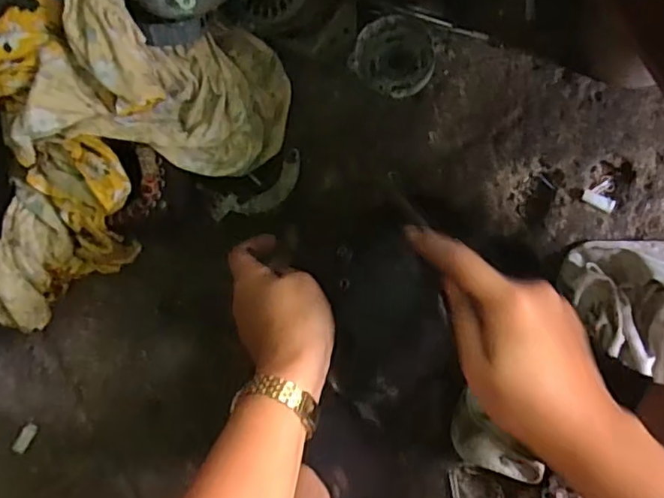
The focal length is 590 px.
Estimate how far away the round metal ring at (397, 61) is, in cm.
62.4
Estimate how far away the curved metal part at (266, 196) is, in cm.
64.2
